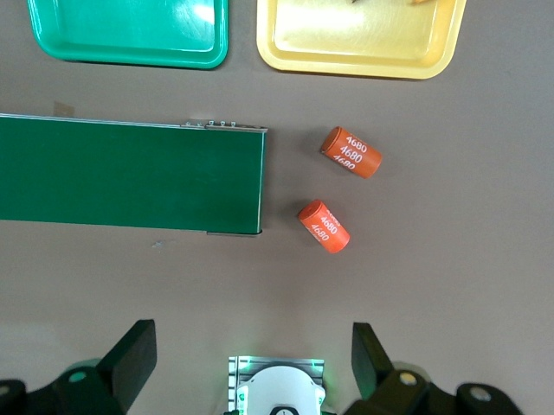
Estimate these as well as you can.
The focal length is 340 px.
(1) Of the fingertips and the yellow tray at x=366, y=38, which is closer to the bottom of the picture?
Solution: The fingertips.
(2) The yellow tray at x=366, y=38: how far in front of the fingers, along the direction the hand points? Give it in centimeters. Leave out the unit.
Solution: 33
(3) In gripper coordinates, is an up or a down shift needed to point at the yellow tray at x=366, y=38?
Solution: up
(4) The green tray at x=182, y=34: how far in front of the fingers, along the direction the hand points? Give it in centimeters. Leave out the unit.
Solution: 33
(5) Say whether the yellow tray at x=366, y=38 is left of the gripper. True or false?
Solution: False.
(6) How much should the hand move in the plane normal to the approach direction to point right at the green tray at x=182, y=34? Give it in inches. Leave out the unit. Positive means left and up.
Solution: [+5, +10]
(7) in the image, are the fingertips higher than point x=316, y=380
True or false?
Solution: True.
